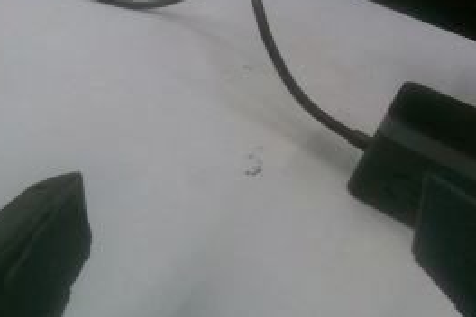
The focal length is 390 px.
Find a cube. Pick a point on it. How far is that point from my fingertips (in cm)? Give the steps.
Where the fingertips would meet: pixel (246, 192), depth: about 11.4 cm
Cube: pixel (435, 143), depth: about 19.5 cm
Forward = object depth - fingertip depth = 19.5 - 11.4 = 8.1 cm
Right of the fingertips: about 10.2 cm
Down from the fingertips: about -1.9 cm
Total distance = sqrt(forward^2 + right^2 + down^2) = sqrt(8.1^2 + 10.2^2 + (-1.9)^2) = 13.2 cm
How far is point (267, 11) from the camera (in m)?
0.45
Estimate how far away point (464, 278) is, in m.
0.08
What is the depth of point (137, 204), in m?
0.20
